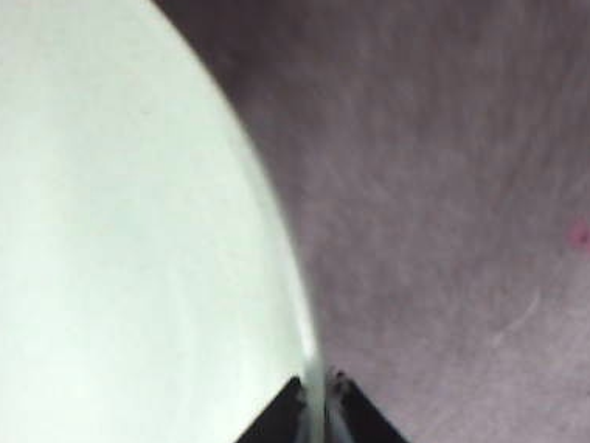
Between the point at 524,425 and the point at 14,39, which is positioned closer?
the point at 14,39

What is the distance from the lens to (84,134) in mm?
158

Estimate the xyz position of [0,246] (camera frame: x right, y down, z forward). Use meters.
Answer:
(-0.071, 0.006, 0.172)

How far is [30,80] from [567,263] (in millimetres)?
175

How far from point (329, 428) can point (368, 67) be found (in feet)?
0.570

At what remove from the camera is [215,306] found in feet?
0.506

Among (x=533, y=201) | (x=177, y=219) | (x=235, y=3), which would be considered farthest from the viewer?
(x=235, y=3)

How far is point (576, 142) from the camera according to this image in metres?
0.233

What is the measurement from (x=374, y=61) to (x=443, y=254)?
0.243 feet

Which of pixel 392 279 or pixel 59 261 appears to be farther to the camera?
pixel 392 279

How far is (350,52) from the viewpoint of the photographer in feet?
0.850

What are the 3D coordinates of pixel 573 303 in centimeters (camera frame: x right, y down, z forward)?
(9.5, 2.8, 23.5)

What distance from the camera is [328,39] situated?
0.859 ft

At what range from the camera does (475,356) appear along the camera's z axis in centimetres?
24.7

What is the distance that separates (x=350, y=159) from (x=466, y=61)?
0.053 m

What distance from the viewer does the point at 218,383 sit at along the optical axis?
0.157 meters

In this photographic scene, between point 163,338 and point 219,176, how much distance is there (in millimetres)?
41

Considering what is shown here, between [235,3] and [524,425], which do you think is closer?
[524,425]

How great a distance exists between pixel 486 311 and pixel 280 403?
149mm

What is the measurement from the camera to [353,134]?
260 mm

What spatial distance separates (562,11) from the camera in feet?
0.764

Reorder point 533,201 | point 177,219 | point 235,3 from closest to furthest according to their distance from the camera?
point 177,219 → point 533,201 → point 235,3

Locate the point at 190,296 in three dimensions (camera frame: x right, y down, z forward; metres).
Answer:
(-0.023, 0.017, 0.156)
